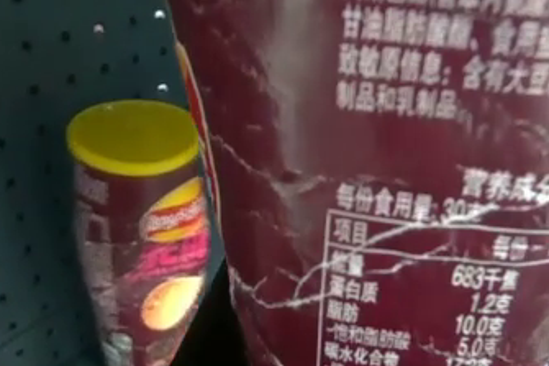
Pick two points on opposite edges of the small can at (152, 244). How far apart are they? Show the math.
Real span ≈ 8.0 cm
Opposite edges: (77, 253), (209, 238)
Span in pixels = √((209 - 77)² + (253 - 238)²) = 133 px
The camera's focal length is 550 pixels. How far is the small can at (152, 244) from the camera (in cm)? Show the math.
Depth = focal length · real span / span in pixels = 550 · 8.0 / 133 = 33.1 cm
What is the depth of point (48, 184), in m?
0.341
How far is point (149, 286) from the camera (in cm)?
34.5
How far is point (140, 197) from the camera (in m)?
0.301
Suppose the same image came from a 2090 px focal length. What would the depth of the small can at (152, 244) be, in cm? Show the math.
Depth = focal length · real span / span in pixels = 2090 · 8.0 / 133 = 125.7 cm
